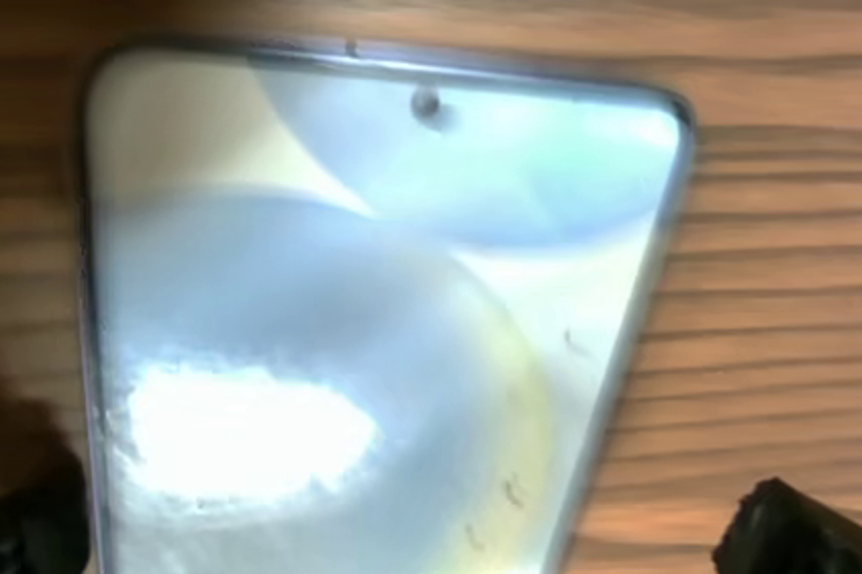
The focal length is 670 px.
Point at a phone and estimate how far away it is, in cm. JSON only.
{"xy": [378, 211], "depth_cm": 8.8}
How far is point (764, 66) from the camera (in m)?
0.095
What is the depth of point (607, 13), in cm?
8.5
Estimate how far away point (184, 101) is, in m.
0.077
